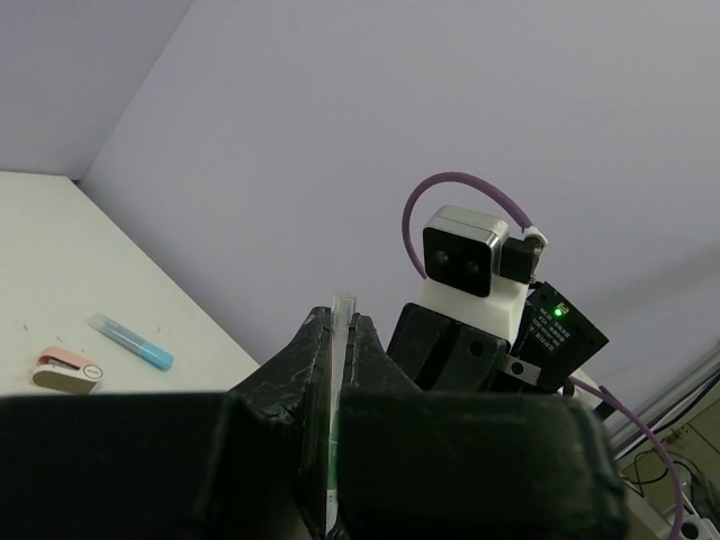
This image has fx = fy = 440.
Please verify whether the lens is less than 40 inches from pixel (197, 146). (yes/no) Yes
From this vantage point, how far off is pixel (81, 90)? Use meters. 0.699
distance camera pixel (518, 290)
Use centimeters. 24.0
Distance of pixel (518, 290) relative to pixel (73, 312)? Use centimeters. 57.2
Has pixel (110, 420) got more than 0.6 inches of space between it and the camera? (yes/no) Yes
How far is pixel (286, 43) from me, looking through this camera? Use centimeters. 72.3
